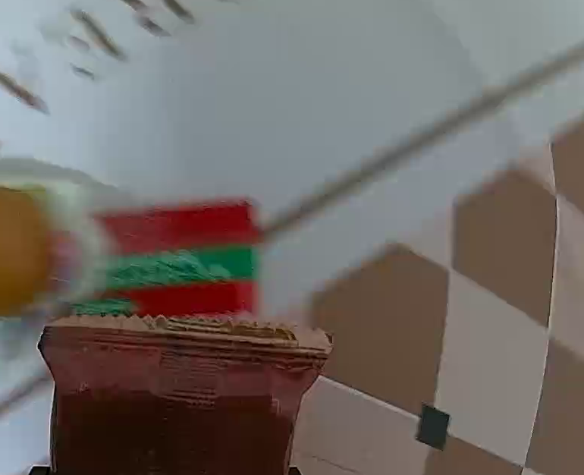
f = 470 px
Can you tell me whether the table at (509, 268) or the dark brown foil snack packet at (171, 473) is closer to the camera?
dark brown foil snack packet
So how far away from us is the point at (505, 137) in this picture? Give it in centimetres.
16.2
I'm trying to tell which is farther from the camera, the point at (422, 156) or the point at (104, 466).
point at (422, 156)
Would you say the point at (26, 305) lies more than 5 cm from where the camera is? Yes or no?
yes
